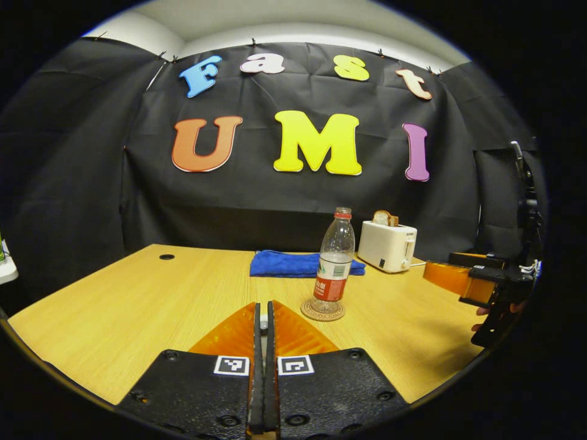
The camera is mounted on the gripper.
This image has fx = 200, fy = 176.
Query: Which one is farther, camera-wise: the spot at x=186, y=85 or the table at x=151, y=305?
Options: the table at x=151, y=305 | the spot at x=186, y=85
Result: the spot at x=186, y=85
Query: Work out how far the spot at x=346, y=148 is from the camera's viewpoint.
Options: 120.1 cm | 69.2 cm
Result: 69.2 cm
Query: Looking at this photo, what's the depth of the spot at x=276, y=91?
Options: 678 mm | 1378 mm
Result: 678 mm
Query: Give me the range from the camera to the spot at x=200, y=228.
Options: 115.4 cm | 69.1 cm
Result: 69.1 cm
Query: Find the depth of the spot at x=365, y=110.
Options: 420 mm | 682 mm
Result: 682 mm
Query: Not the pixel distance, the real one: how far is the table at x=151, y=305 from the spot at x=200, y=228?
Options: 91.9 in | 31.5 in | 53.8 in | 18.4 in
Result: 18.4 in
